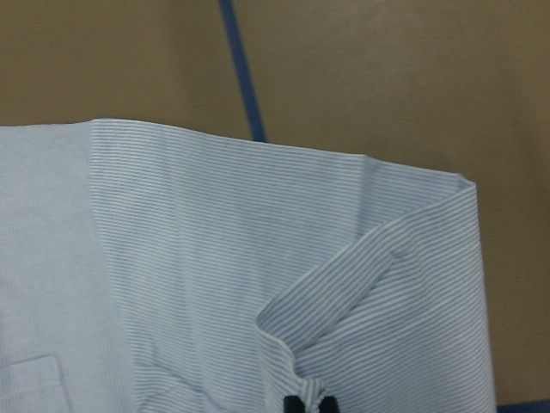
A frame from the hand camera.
**Question:** At what distance from the camera does point (80,152) appear? No need to be exact.
**Answer:** The depth is 309 millimeters.

**Question:** What's the length of the vector from point (80,152) to point (243,121)? No need to be exact.
**Answer:** They're about 134 millimeters apart.

**Question:** Estimate how far point (237,127) lies from point (514,17) in the physical scene. No need to be exact.
**Answer:** roughly 187 millimeters

**Question:** What's farther from the viewpoint: point (192,172) or point (519,293)?
**Answer:** Point (192,172) sits farther back.

